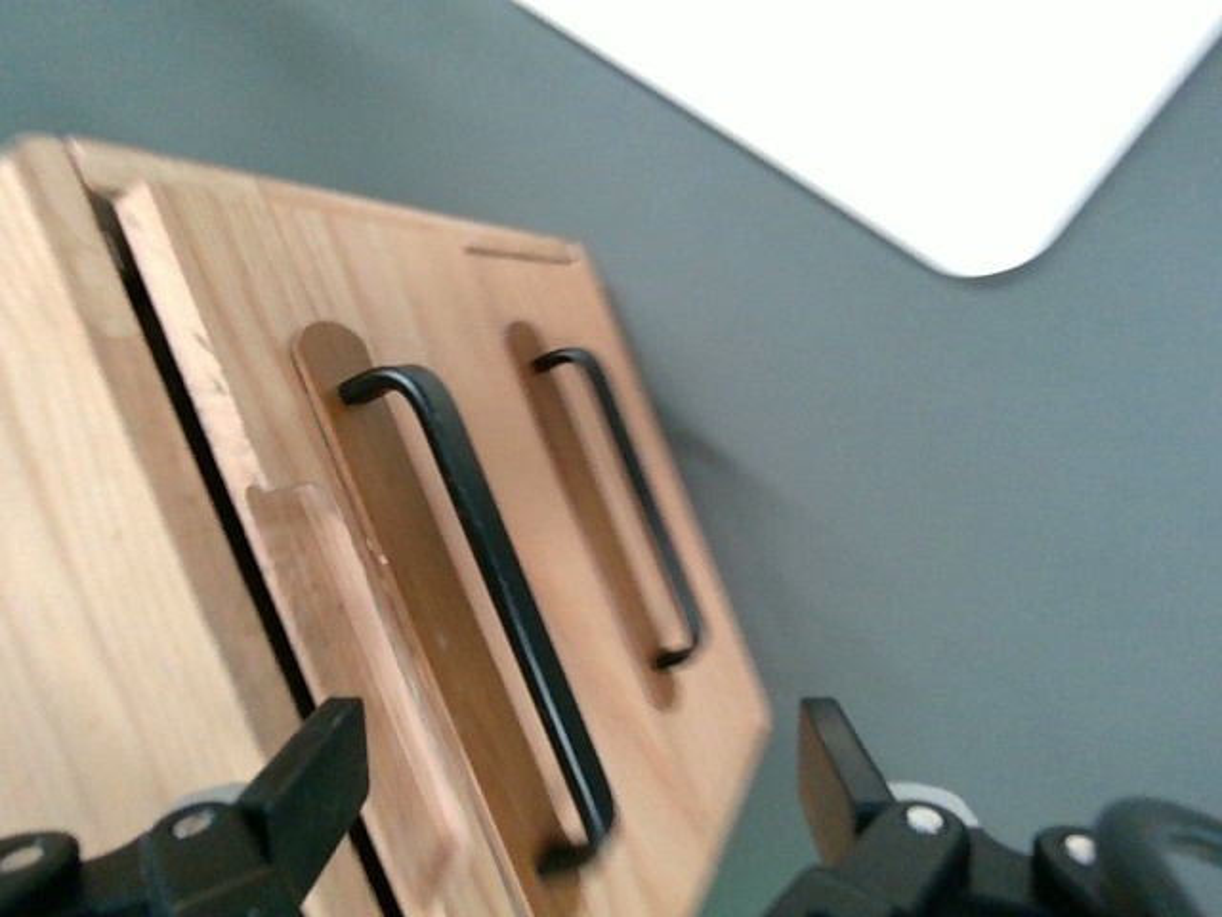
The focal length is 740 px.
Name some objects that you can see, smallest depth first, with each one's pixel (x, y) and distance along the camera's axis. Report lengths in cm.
wooden cabinet: [270, 447]; 19.8 cm
white board: [969, 134]; 38.2 cm

